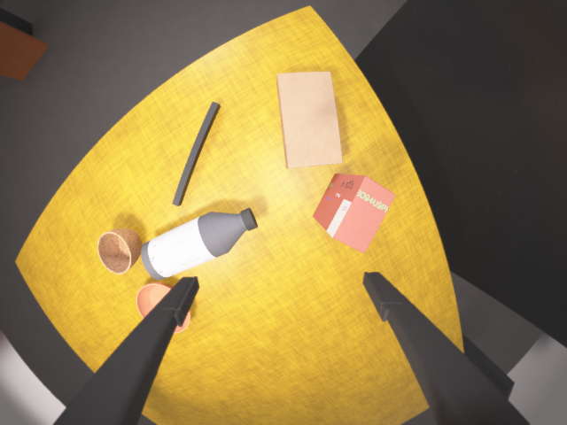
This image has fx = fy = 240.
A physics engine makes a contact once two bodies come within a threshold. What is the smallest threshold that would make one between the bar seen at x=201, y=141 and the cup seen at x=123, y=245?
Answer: Approx. 9 cm.
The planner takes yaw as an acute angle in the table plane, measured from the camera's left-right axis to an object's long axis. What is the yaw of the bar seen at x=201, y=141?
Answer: Approx. 67°.
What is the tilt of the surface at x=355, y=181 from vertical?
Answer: Approx. 0°.
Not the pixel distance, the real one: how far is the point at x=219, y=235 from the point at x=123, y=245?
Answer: Approx. 20 cm.
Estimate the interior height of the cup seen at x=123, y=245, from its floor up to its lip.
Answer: Approx. 5 cm.
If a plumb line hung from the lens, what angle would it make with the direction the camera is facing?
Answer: Approx. 11°.
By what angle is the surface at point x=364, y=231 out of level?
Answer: Approx. 0°.
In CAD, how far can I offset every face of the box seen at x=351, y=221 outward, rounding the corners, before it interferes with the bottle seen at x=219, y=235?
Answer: Approx. 8 cm.
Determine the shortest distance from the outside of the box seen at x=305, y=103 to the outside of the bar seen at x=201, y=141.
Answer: Approx. 9 cm.
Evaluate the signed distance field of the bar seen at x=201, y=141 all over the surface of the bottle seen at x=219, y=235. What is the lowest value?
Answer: Approx. 3 cm.
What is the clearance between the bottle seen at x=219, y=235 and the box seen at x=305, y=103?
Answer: Approx. 7 cm.
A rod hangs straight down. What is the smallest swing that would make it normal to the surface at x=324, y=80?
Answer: Approx. 0°.
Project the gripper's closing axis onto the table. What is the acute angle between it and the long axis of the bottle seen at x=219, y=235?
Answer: Approx. 22°.
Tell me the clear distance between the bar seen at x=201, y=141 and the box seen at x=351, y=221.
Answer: Approx. 19 cm.
